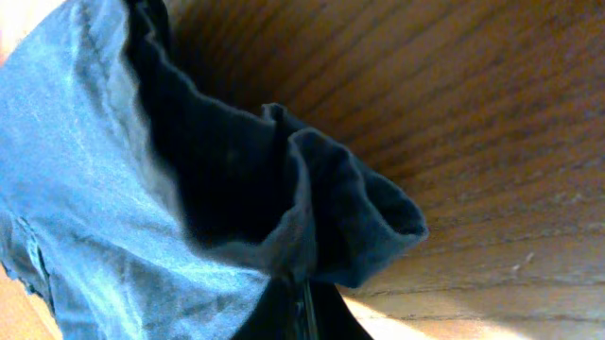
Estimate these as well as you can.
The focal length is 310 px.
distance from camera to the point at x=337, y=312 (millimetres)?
Around 61 mm
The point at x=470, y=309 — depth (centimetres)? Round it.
Around 7 cm
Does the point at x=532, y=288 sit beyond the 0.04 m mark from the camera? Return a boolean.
True
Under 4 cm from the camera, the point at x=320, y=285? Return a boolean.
False
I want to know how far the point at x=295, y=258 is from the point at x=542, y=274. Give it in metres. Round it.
Around 0.06 m
